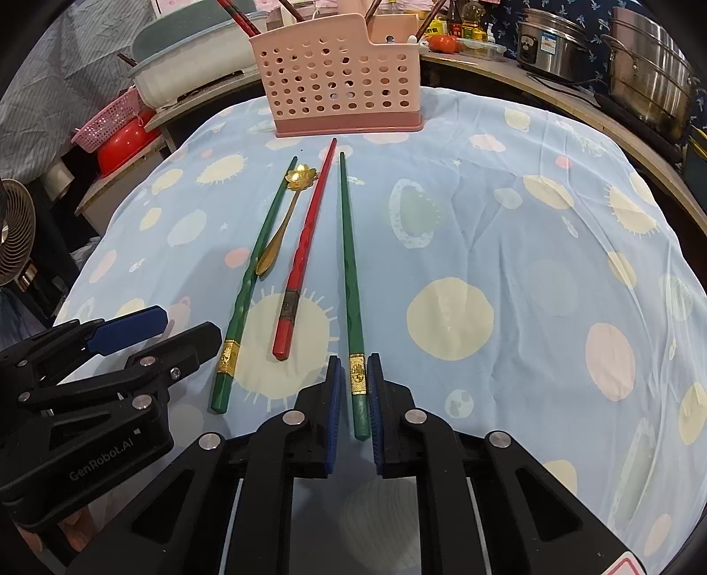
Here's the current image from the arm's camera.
Depth check: which is nearer the camera, the spot at (535, 366) or the spot at (305, 249)?
[A] the spot at (305, 249)
[B] the spot at (535, 366)

[B]

Camera-to-spot at (255, 226) range?
[A] 10.4 cm
[B] 5.4 cm
[C] 19.9 cm
[D] 38.2 cm

[C]

I'd like the distance from the camera to the spot at (353, 122).
[A] 26.8 cm
[B] 39.6 cm

[A]

distance the spot at (305, 249) and the spot at (535, 366)
[A] 9.8 cm
[B] 15.2 cm

[B]

Please tell me the depth of the spot at (142, 330) as seen from the camera.
[A] 28.3 cm
[B] 13.1 cm
[C] 6.1 cm
[D] 60.9 cm

[B]

